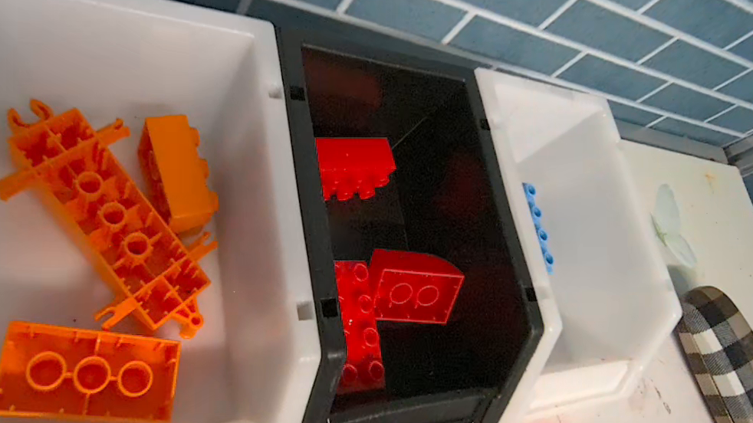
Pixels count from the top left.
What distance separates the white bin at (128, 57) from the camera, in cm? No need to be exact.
22 centimetres.
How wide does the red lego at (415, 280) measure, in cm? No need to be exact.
5 centimetres.
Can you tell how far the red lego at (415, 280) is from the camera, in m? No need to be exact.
0.28 metres.
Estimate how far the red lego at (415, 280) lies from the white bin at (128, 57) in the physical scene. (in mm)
173 millimetres.
